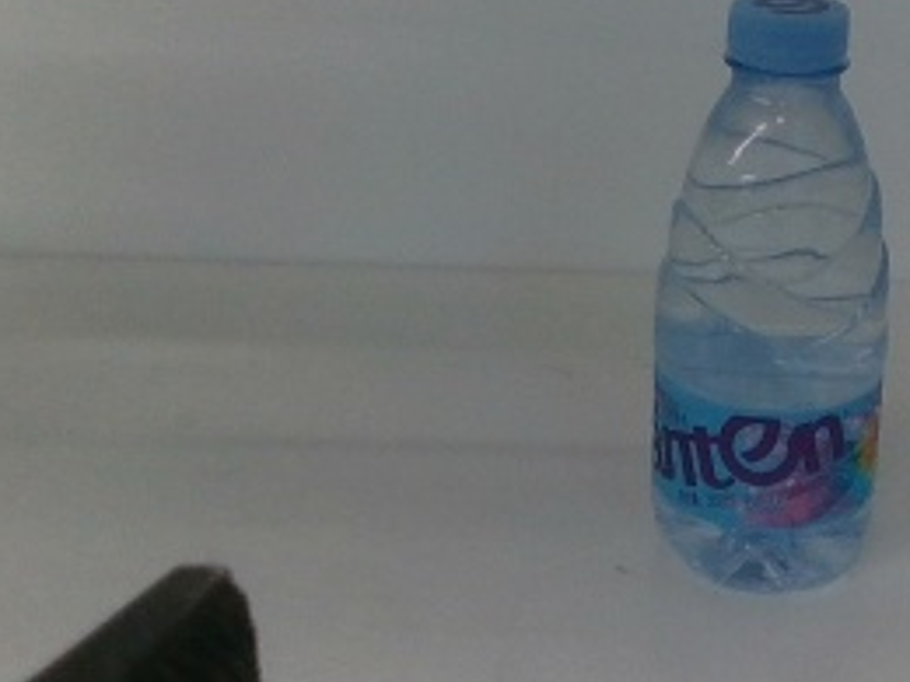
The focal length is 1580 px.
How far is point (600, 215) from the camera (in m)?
0.672
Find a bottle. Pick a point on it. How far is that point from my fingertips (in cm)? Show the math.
Where the fingertips would meet: pixel (743, 666), depth ~ 11.9 cm
Bottle: pixel (775, 264), depth ~ 42.8 cm
Forward = object depth - fingertip depth = 42.8 - 11.9 = 30.9 cm
Right of the fingertips ~ 2.6 cm
Down from the fingertips ~ -2.6 cm
Total distance = sqrt(forward**2 + right**2 + down**2) = sqrt(30.9**2 + 2.6**2 + (-2.6)**2) = 31.1 cm
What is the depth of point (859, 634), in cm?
44.5
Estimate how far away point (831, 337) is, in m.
0.436
